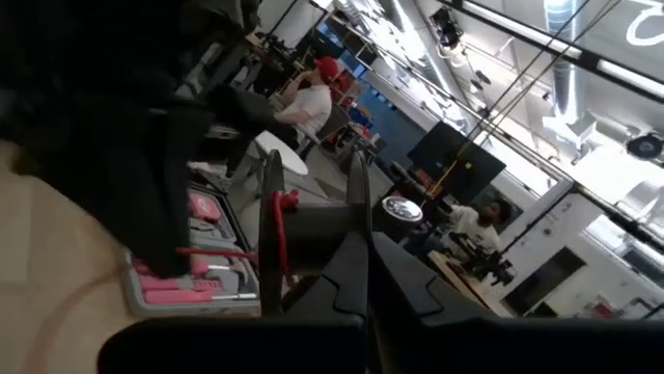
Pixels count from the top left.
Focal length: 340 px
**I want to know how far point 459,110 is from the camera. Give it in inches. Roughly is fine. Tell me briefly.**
Measured from the camera, point 459,110 is 190 in away.

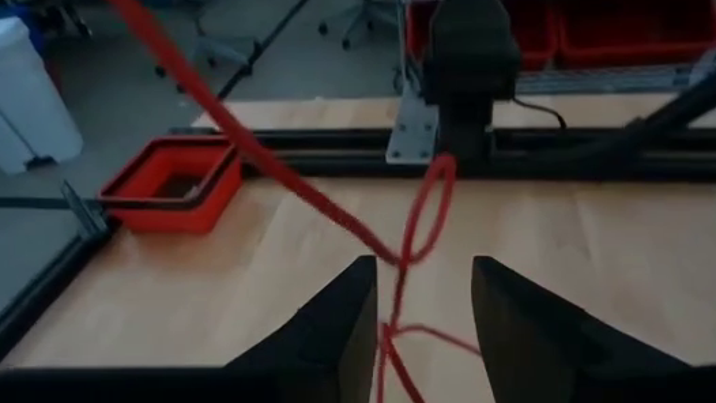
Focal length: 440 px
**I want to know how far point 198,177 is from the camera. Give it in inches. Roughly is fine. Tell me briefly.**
Measured from the camera, point 198,177 is 20 in away.

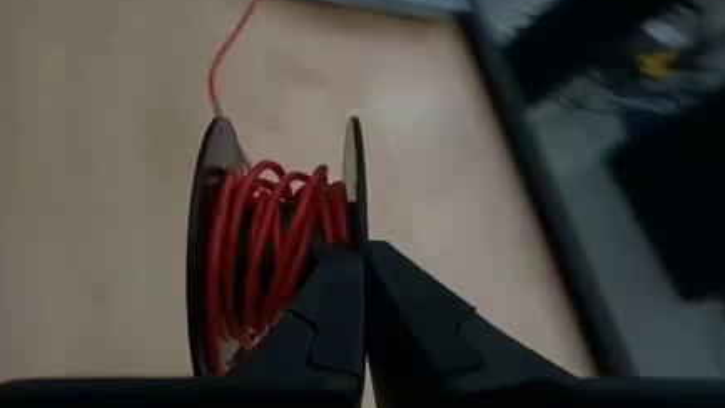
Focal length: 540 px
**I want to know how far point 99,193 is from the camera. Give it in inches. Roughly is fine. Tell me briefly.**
Measured from the camera, point 99,193 is 11 in away.

